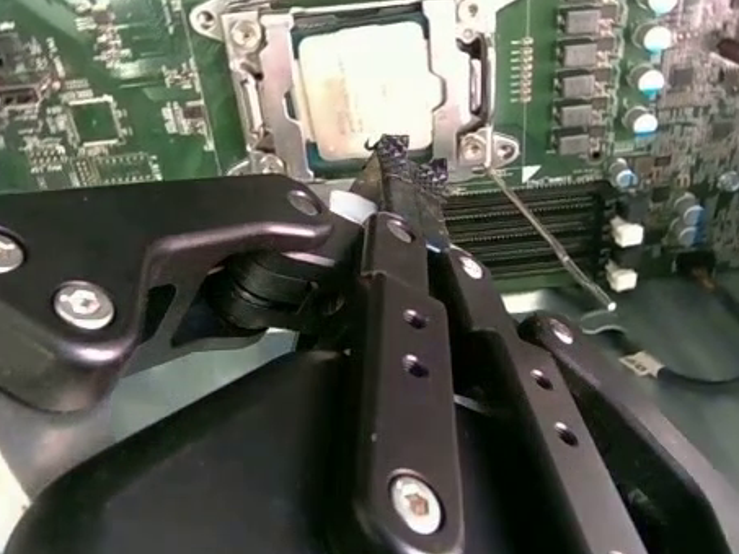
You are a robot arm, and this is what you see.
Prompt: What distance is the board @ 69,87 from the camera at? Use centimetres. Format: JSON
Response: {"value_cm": 20.5}

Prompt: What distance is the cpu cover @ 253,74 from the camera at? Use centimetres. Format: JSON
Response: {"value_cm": 20.1}

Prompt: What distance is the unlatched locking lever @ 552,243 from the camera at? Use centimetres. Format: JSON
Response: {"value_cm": 24.4}

